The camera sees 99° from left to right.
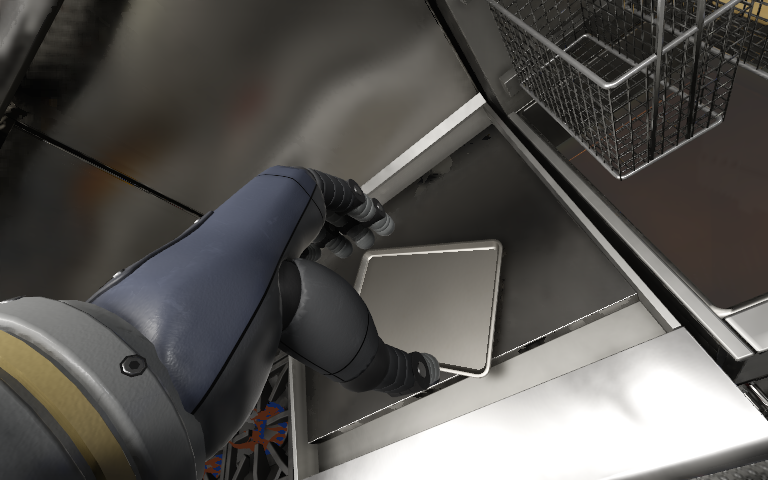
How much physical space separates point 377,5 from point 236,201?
0.675 metres

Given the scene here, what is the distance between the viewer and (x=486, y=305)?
2.073 ft

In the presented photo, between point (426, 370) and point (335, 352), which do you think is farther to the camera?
point (426, 370)

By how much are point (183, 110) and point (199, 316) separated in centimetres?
78.5

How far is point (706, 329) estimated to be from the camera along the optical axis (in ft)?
1.301

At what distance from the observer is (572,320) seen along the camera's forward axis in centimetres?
53.1

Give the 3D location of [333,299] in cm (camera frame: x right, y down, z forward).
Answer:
(-1.6, 1.8, 10.1)

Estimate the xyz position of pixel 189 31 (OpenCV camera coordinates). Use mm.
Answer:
(-354, -379, 596)

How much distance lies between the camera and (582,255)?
566mm

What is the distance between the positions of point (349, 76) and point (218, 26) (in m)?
0.255

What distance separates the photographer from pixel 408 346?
27.53 inches

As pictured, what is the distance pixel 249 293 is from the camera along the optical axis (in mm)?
80

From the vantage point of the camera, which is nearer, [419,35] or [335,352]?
[335,352]

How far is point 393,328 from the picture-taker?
2.444 feet

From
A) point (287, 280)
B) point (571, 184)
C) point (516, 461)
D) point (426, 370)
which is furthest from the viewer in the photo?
point (571, 184)

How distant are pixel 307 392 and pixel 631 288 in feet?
2.379

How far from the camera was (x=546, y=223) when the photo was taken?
633 millimetres

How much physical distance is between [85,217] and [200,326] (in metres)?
1.047

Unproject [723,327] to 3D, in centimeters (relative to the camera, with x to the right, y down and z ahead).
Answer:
(40.0, 10.3, 38.6)

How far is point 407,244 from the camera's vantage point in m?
0.839

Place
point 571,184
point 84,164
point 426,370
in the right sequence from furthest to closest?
point 84,164 → point 571,184 → point 426,370

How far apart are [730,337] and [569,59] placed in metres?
0.375
